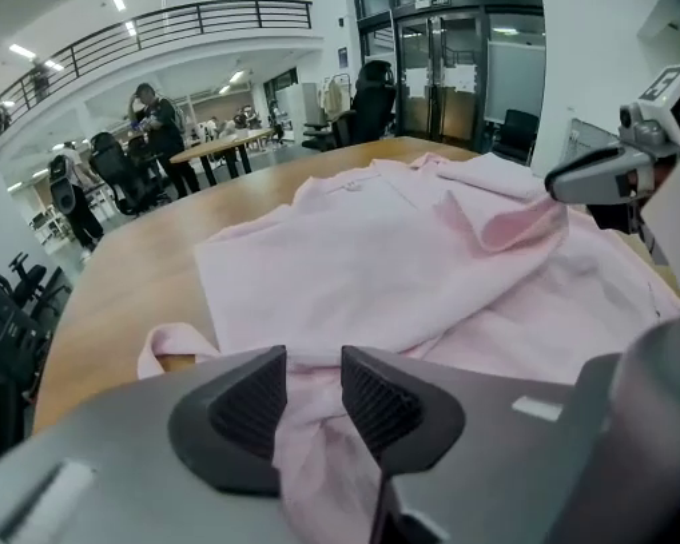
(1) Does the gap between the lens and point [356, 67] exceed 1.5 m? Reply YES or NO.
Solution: YES
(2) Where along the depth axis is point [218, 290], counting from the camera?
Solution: 0.168 m
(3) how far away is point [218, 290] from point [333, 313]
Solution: 0.109 m
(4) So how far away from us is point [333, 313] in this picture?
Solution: 0.152 m
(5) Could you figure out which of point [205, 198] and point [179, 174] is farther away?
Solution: point [179, 174]
